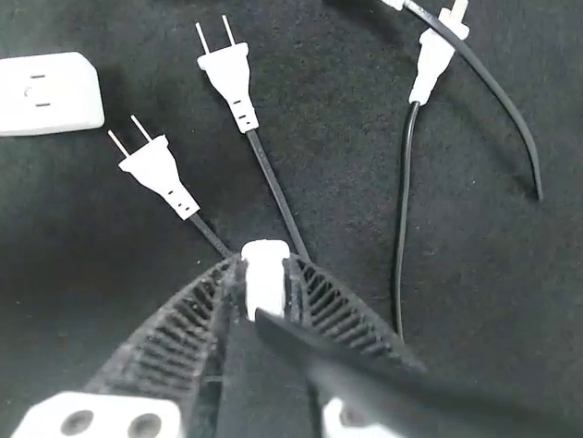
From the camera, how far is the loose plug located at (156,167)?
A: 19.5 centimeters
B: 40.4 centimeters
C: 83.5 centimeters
A: 19.5 centimeters

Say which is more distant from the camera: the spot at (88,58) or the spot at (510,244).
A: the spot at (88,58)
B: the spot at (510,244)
B: the spot at (510,244)

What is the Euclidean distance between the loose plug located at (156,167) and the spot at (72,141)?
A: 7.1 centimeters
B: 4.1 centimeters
B: 4.1 centimeters

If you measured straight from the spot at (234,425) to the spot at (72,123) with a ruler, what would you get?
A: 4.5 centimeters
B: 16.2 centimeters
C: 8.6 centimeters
B: 16.2 centimeters

